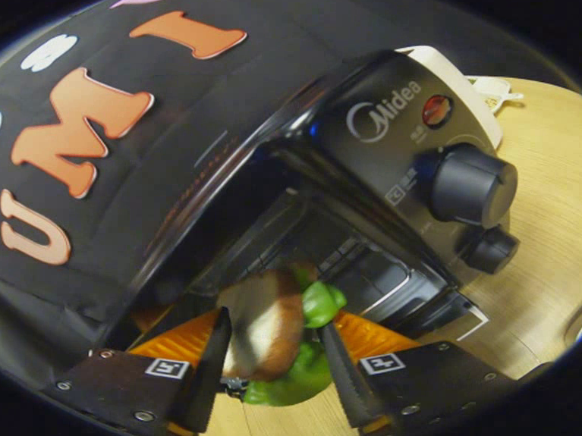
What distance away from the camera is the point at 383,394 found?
0.051 metres

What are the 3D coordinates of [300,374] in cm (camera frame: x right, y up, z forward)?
(0.7, -9.1, 10.2)

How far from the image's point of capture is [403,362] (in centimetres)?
6.6

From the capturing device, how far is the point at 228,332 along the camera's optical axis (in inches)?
4.30

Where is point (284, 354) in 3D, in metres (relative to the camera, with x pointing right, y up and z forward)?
(-0.002, -0.070, 0.096)

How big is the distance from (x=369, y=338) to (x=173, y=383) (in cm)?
7.8

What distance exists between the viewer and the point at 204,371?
74mm

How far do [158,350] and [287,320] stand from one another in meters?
0.059

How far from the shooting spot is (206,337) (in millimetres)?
94

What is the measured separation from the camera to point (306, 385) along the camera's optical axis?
0.101 m

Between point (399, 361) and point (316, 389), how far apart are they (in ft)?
0.209

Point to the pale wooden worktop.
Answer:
[567,192]

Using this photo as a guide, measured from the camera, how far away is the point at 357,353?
80mm

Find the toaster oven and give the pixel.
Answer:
(385,132)

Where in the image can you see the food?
(271, 337)

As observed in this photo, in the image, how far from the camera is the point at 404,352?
0.231 ft
